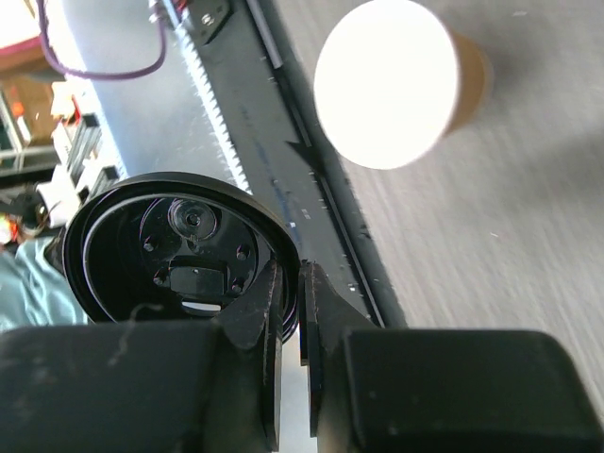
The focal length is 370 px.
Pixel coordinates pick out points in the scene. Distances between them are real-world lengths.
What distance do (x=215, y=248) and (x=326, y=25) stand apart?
0.259 metres

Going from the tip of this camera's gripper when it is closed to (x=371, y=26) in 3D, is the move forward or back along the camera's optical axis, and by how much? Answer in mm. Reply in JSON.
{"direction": "forward", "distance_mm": 46}

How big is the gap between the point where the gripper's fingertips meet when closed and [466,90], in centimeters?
13.3

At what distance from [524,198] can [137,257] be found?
24.3 cm

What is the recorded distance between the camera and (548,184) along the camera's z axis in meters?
0.238

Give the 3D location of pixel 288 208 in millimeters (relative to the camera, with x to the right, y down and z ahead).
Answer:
(-17, -21, 421)

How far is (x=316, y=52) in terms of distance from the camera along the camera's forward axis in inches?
13.20

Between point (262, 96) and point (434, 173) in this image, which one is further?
point (262, 96)

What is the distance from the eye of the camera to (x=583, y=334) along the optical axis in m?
0.249

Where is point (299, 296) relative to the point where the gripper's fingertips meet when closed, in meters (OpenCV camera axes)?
(0.002, 0.006, -0.025)

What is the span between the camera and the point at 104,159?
78.6cm

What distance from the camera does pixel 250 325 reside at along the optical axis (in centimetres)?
8.2

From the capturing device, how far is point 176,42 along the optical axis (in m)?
0.483

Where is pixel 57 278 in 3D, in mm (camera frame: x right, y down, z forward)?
(-693, 148, 1030)

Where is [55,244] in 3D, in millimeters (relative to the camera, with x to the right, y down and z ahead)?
(-698, 53, 1029)

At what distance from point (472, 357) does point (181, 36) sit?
0.534 meters

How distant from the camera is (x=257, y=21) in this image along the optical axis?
15.11 inches

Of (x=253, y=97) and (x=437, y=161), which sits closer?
(x=437, y=161)

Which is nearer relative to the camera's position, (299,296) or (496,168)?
(299,296)

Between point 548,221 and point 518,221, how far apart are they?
18 millimetres

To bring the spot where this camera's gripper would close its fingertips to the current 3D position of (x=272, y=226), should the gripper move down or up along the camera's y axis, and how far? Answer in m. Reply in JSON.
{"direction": "up", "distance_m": 0.018}

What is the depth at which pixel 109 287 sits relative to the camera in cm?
14.6

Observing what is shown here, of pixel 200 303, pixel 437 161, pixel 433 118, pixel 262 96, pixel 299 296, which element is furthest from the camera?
pixel 262 96

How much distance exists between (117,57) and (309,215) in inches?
18.56

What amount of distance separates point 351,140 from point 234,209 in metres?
0.125

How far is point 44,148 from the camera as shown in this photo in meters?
3.183

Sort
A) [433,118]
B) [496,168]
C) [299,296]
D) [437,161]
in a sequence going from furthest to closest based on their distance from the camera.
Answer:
[437,161], [496,168], [433,118], [299,296]
